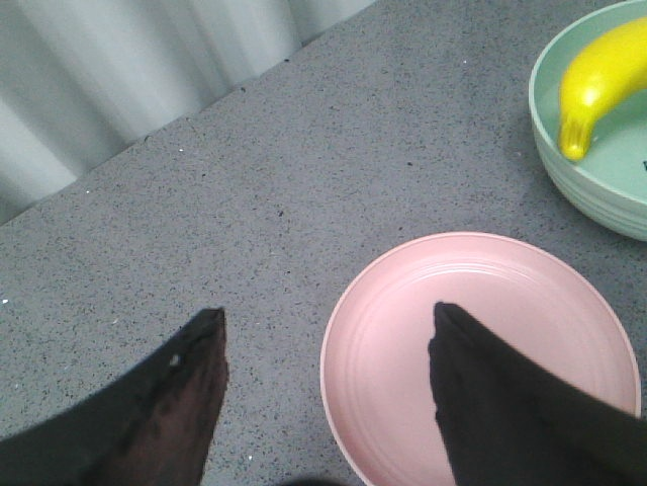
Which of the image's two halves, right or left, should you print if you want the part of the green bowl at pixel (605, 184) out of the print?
Left
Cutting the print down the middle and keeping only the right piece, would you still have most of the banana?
Yes
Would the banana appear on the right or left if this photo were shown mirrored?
Left
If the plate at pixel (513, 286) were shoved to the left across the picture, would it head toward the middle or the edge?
The middle
